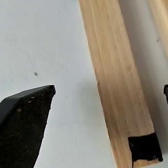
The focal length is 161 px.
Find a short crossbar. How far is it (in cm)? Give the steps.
Pixel: (94, 20)
Opposite edges: (93, 66), (132, 56)
Span in pixels = sqrt((132 - 93)^2 + (66 - 56)^2) = 40 px
Real span ≈ 2.6 cm
Distance from the camera = focal length * real span / span in pixels = 161 * 2.6 / 40 = 10.5 cm
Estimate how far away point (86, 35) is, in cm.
10.6
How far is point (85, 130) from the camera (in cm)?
10.6
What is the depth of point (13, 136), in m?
0.063
